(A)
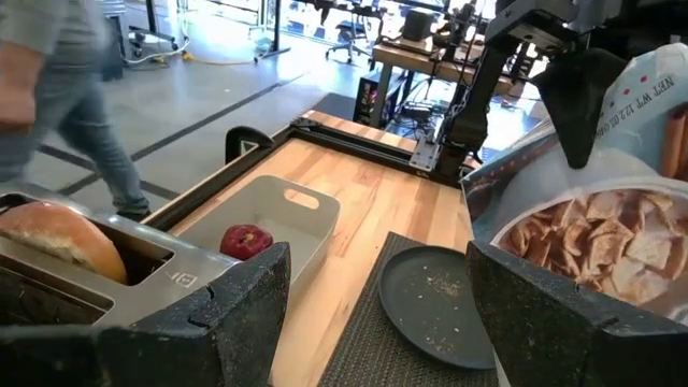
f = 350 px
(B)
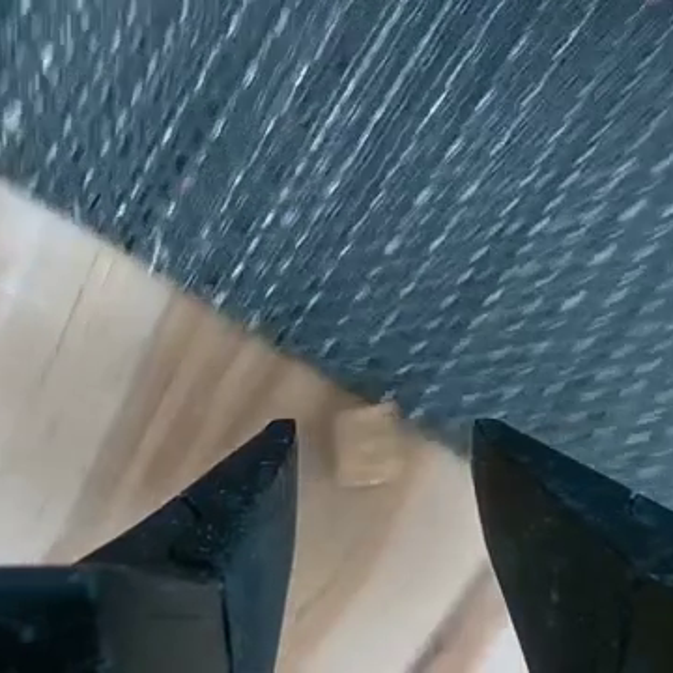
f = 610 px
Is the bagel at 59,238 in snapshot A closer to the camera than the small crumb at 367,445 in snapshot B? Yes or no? no
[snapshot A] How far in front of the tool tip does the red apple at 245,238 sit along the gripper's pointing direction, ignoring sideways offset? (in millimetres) 270
